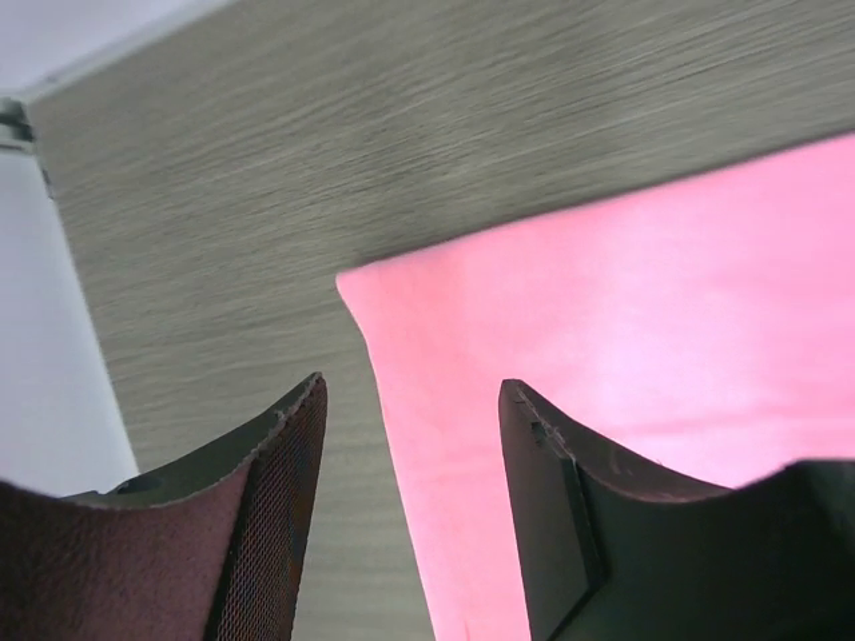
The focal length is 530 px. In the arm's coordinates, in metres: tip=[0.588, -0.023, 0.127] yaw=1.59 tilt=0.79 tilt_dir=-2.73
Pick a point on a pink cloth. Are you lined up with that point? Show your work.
Pink cloth: pixel (681, 313)
Spot straight below the gripper: (500, 326)
Offset right in the image ~ 0.077 m
Offset up in the image ~ 0.011 m
Image right, in the arm's axes = (cos(yaw), sin(yaw)) = (cos(1.59), sin(1.59)) = (-0.019, 1.000)
Image up, in the arm's axes = (-sin(yaw), cos(yaw)) = (-1.000, -0.019)
Move = offset right * image right + offset up * image up = 0.077 * (-0.019, 1.000) + 0.011 * (-1.000, -0.019) = (-0.012, 0.077) m
New position = tip + move = (0.588, -0.023) + (-0.012, 0.077) = (0.576, 0.054) m
Distance to move = sqrt((-0.012)**2 + 0.077**2) = 0.078 m
Lined up (within 0.02 m)? 0.078 >= 0.02, so no
